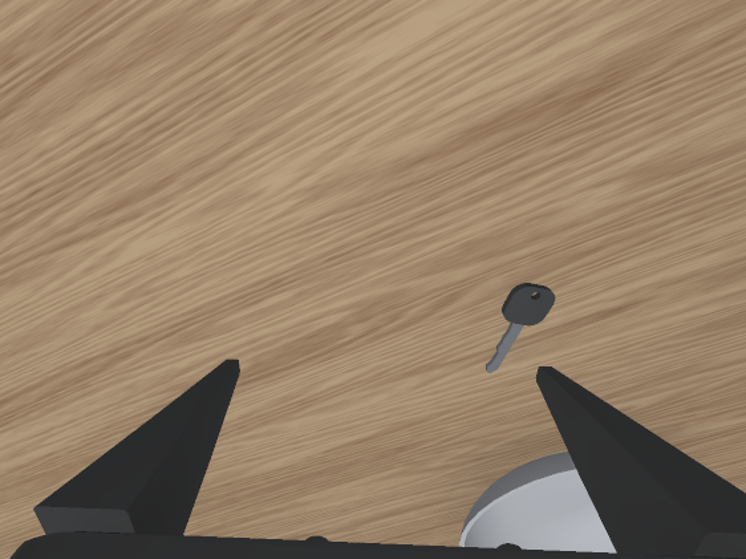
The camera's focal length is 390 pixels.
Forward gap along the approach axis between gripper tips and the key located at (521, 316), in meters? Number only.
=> 0.035
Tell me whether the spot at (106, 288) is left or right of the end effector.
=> left
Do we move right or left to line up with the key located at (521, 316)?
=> right
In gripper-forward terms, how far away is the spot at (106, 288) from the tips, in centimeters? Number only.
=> 2.5
